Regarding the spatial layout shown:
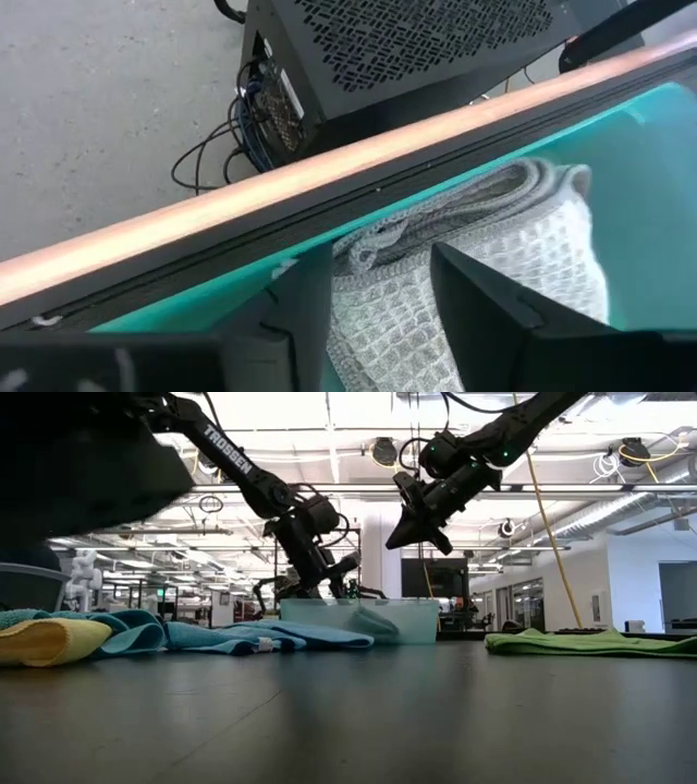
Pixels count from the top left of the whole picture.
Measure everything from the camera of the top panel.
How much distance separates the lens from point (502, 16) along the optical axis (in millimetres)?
639

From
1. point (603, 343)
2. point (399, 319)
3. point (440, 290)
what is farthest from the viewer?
point (399, 319)

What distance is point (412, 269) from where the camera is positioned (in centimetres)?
14.5

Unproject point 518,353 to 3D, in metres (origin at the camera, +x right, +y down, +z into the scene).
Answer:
(0.029, 0.027, 0.061)

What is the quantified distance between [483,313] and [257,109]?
0.73 metres

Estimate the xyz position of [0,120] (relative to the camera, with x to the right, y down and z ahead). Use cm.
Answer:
(-82.4, -18.6, 82.1)

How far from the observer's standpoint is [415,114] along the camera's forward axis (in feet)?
2.08

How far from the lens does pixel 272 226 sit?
0.419ft

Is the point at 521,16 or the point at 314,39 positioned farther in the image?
the point at 521,16

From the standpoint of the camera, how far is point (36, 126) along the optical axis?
2.765 feet

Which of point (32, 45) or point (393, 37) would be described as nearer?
point (393, 37)

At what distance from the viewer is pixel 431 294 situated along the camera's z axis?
0.481ft

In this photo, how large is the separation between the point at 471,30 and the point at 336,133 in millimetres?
309

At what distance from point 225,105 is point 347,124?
2.019ft

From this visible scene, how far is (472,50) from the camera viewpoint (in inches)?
23.57

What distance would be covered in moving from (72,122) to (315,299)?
107.2 centimetres

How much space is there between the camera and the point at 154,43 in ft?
3.19

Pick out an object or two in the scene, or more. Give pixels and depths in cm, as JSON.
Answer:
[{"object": "grey towel", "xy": [380, 326], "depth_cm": 14.6}]
